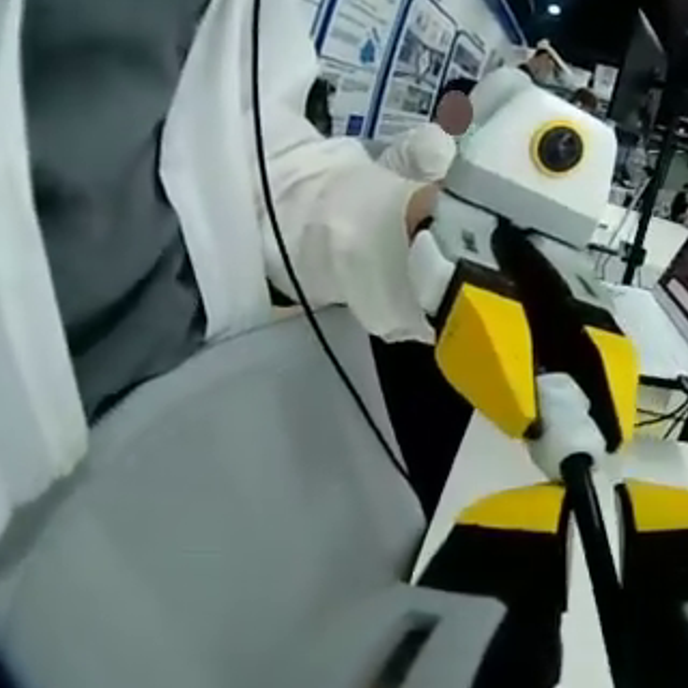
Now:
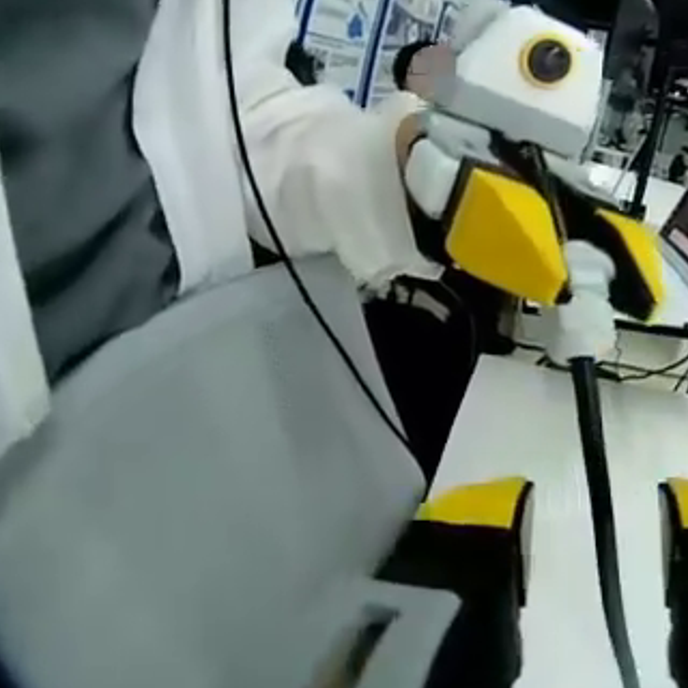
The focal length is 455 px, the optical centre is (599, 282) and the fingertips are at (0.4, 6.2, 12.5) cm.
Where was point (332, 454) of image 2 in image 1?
[339, 493]
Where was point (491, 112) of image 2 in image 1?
[499, 198]
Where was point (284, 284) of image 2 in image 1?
[303, 332]
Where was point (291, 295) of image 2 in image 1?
[309, 342]
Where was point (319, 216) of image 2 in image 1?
[340, 270]
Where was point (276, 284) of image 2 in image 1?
[295, 335]
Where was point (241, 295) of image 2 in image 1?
[264, 344]
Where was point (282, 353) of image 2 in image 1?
[299, 397]
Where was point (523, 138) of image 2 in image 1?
[530, 225]
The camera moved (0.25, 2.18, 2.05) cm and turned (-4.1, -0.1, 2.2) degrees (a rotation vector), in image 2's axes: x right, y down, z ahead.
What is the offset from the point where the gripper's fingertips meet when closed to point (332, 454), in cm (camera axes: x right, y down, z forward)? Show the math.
Match in image 1: (339, 493)
Lens distortion: large, but it mostly cancels out here
Corrected for the turn = (339, 493) rotated by (4.1, 0.1, -2.2) degrees = (355, 464)
Shift in x = 355 − 332 = 23 px
Pixels from centre = 355 − 599 = -244 px
Depth = (focal length × move right − pixels from centre × move ahead) / shift = (455 × 0.25 − (-244) × 2.05) / 23 = (113.75 − (-500.2)) / 23 = 613.95 / 23 = 26.7 cm
Right of the camera ≈ -19.1 cm
Down from the camera ≈ 12.3 cm
Offset = (right, down, depth) − fingertips = (-19.1, 12.3, 26.7) − (0.4, 6.2, 12.5) = (-19.5, 6.1, 14.2) cm
Is that point where the fingertips would close? no
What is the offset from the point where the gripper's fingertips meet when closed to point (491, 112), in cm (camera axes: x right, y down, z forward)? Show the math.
Match in image 1: (499, 198)
Lens distortion: too large to triangulate
Estimated depth ≈ 19.5 cm
Right of the camera ≈ -5.0 cm
Down from the camera ≈ -7.8 cm
Offset = (right, down, depth) − fingertips = (-5.0, -7.8, 19.5) − (0.4, 6.2, 12.5) = (-5.4, -14.0, 7.0) cm
Is that point where the fingertips would close? no
